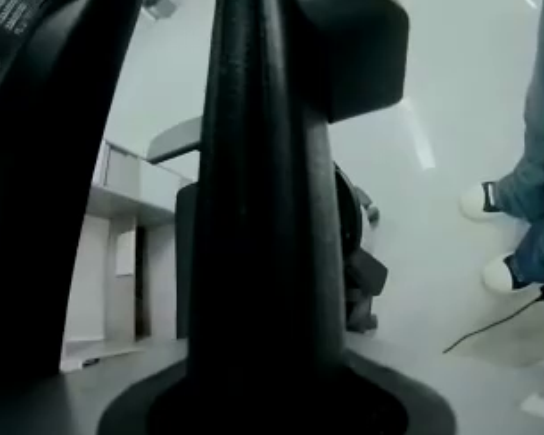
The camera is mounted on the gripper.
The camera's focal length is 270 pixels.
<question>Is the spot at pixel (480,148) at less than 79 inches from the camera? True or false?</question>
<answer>true</answer>
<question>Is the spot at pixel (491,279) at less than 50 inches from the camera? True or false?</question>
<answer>true</answer>
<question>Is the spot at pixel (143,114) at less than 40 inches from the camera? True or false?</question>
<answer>false</answer>
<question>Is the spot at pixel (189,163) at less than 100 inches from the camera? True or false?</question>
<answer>true</answer>
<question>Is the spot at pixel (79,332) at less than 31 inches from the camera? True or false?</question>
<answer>false</answer>
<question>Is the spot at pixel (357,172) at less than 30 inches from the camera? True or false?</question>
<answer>false</answer>
